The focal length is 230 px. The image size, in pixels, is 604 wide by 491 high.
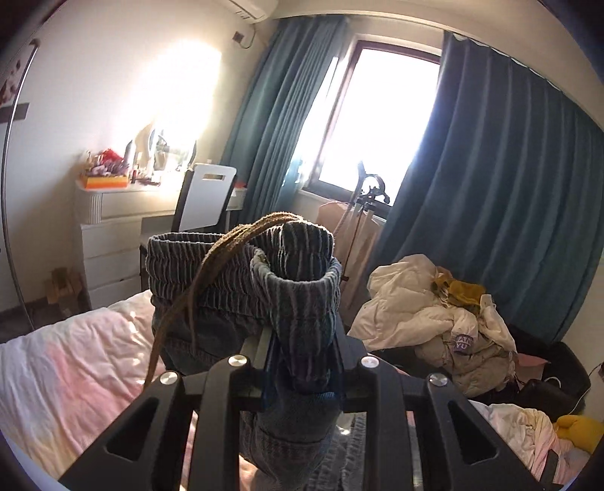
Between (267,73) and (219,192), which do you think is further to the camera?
(267,73)

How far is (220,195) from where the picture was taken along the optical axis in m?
1.14

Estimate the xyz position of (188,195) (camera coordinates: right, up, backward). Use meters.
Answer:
(-0.501, 0.275, -0.924)

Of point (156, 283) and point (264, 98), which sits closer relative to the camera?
point (156, 283)

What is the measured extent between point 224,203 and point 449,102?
4.909ft

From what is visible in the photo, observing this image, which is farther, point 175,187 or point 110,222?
point 175,187

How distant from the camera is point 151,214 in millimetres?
984

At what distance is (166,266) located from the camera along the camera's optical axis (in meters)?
0.13

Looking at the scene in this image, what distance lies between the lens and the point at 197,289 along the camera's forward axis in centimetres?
11.9

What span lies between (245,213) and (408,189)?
3.731 feet

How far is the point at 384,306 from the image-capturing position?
919mm

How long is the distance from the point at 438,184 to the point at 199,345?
139.0cm

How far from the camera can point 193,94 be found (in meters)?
1.16

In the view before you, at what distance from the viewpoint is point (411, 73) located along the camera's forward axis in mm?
1131

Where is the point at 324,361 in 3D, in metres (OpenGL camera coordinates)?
(0.010, -0.043, -0.088)

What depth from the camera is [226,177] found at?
1.09 meters

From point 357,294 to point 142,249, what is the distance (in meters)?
1.25

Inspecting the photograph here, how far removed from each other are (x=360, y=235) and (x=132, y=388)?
125.0 centimetres

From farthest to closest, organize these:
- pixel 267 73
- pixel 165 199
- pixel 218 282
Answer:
pixel 267 73 → pixel 165 199 → pixel 218 282

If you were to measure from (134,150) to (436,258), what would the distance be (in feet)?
5.92

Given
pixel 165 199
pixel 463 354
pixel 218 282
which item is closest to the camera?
pixel 218 282

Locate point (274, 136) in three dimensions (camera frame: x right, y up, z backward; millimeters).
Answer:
(-188, 864, -1488)

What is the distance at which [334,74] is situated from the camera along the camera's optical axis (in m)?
1.31
